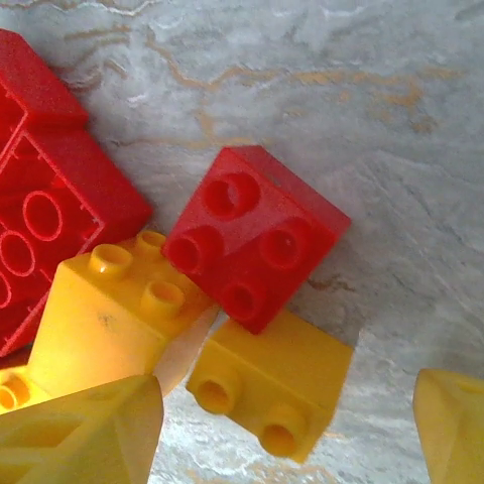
- Wedging a spacer between the yellow brick located at (272, 388) and the big red brick located at (20, 232), should it be placed just right or left of the big red brick located at (20, 232) in the image?
- right
- Reading the image from its top edge downward, does the big red brick located at (20, 232) come after the yellow brick located at (272, 388)?
- no
- One person says the yellow brick located at (272, 388) is left of the big red brick located at (20, 232) in the camera view; another says right. Which word did the correct person use: left or right?
- right
- Zoomed in at the bottom of this image and scrolling up, which of the big red brick located at (20, 232) or the yellow brick located at (272, 388) comes into view first?
- the yellow brick
